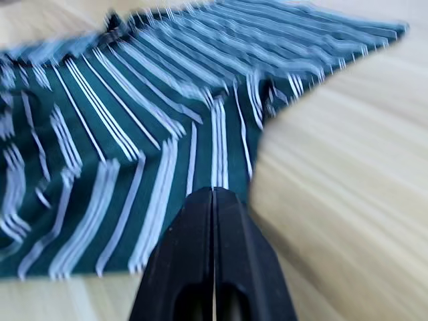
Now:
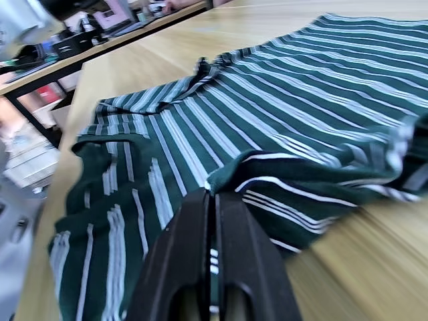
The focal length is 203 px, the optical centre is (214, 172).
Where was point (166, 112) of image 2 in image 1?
[70, 61]
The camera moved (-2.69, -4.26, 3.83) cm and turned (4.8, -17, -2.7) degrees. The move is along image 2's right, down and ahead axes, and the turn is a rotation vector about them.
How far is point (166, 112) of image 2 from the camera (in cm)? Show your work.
Same point in image 1: (70, 61)
Lens distortion: small
Without the rotation = (70, 61) rotated by (-4.8, 17, 2.7) degrees = (154, 91)
Parallax in y = 91 - 112 = -21 px
Pixels from centre = 91 - 172 = -81 px
Depth = (focal length × move down - pixels from centre × move ahead) / parallax = (203 × (-4.26) - (-81) × 3.83) / (-21) = (-864.78 - (-310.23)) / (-21) = -554.55 / (-21) = 26.4 cm
